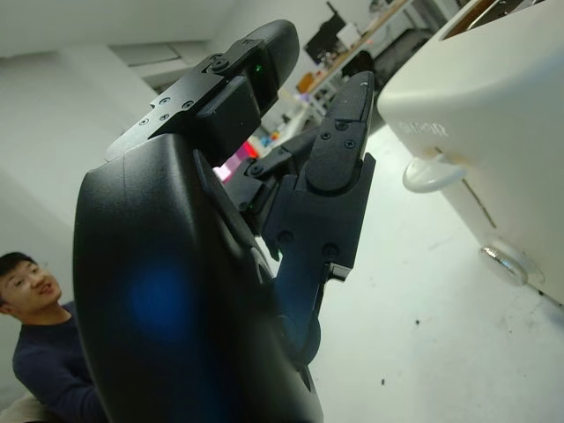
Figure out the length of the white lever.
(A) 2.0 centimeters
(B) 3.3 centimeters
B
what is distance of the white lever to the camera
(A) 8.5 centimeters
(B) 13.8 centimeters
B
